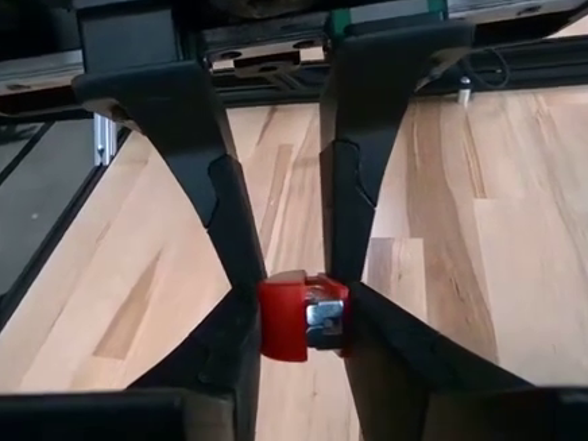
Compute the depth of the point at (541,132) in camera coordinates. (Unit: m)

0.450 metres.

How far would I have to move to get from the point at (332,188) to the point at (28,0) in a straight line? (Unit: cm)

8.8 centimetres.

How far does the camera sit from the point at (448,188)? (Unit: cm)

41.6 centimetres.

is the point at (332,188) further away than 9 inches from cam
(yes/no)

No.

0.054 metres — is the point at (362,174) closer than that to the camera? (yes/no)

No.

